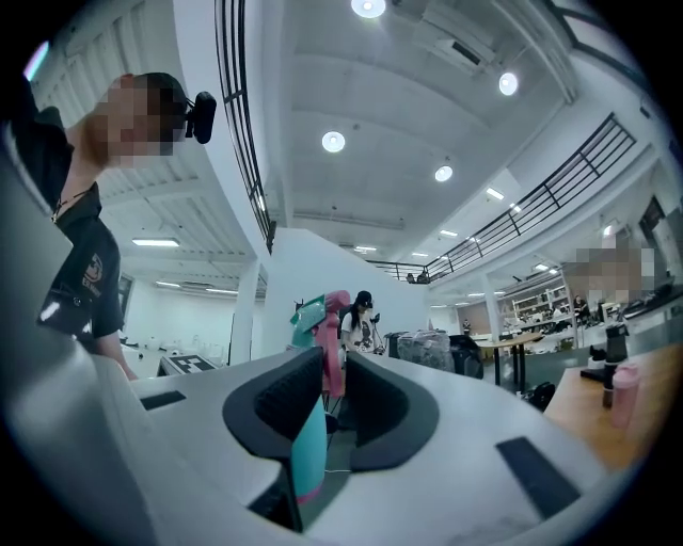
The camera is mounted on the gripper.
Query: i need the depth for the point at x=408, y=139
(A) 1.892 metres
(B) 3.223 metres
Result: (B)
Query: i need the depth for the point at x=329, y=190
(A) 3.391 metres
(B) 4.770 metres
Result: (B)
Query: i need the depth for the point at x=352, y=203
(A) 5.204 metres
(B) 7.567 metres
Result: (A)
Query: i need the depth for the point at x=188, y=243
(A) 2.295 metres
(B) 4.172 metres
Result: (A)
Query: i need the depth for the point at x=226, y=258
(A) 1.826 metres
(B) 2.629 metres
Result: (B)
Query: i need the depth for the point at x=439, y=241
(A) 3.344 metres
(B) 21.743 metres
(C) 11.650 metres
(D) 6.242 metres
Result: (D)
